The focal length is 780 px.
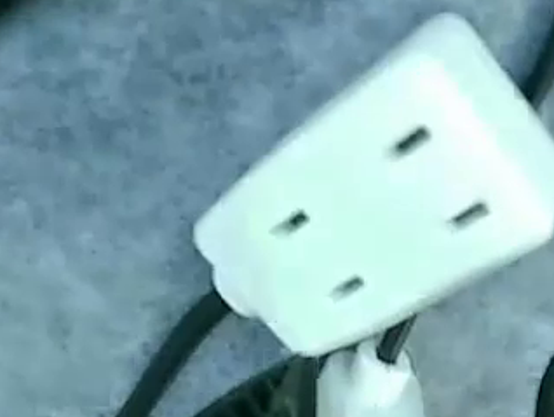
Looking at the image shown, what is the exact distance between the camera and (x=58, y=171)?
13.3cm

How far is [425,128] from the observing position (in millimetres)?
90

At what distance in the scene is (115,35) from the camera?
0.391 feet

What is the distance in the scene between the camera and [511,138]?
0.291ft

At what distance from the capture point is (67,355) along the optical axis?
156 millimetres

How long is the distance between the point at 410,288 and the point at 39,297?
3.00 inches

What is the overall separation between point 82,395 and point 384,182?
92 millimetres

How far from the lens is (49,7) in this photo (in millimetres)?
118

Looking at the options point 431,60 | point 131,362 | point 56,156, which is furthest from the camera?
point 131,362

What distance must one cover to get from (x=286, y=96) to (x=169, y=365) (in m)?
0.058

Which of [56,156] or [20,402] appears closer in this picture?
[56,156]

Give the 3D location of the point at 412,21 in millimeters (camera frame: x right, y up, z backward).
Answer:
(19, 26, -111)

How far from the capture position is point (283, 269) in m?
0.109

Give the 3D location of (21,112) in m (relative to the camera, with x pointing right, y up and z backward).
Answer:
(-0.039, 0.015, -0.128)

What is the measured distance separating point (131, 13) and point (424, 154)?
1.96 inches

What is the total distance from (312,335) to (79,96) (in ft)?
0.167

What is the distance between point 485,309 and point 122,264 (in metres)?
0.065

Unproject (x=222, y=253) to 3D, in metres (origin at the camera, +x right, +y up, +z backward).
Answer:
(-0.008, -0.006, -0.113)

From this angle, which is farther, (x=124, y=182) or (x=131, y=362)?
(x=131, y=362)

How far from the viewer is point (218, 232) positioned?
0.369 feet

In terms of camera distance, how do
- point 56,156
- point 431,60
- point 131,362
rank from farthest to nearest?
point 131,362 → point 56,156 → point 431,60

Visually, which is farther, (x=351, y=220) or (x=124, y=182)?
(x=124, y=182)

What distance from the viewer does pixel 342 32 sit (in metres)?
0.114
